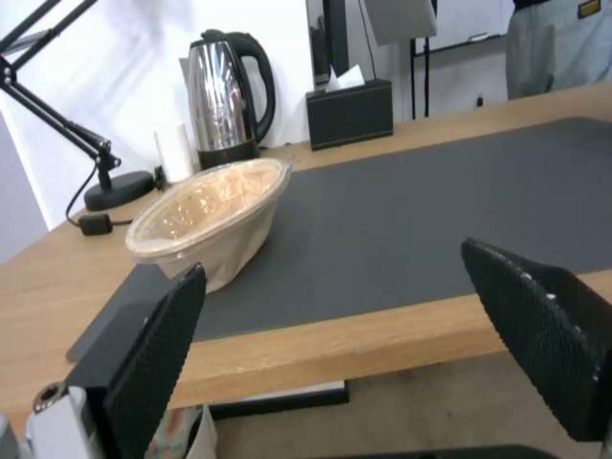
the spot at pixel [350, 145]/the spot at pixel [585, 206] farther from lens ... The spot at pixel [350, 145]
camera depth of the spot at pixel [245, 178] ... 16.8in
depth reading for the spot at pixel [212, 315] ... 11.4in
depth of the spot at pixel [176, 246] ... 10.1in
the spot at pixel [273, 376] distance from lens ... 9.0in
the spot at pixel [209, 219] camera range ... 15.7in
